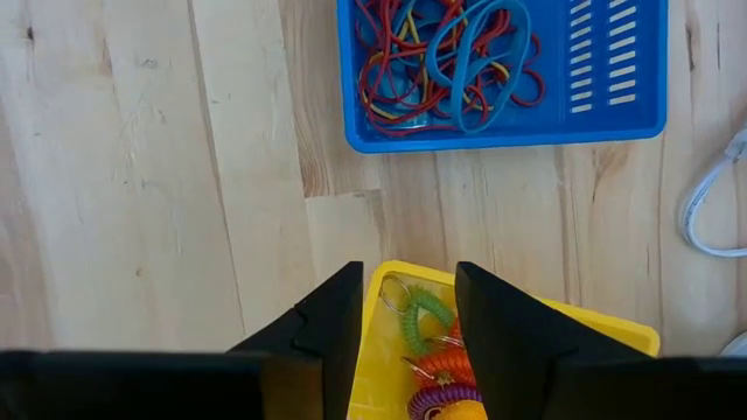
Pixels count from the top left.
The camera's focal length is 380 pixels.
how far sideways is the blue bin seen at (502,70) from the tool tip
[a] 0.061m right
[b] 0.061m left
[a]

How far in the gripper's pointing direction does the yellow bin seen at (391,338) lie beyond the fingertips?
[a] 0.162m
[b] 0.089m
[c] 0.530m
[d] 0.293m
[b]

In the gripper's own frame, what is the left/right and up/down move toward the yellow bin seen at (391,338)?
[a] 0.001m left and 0.095m up
[b] 0.001m left and 0.095m down
[b]

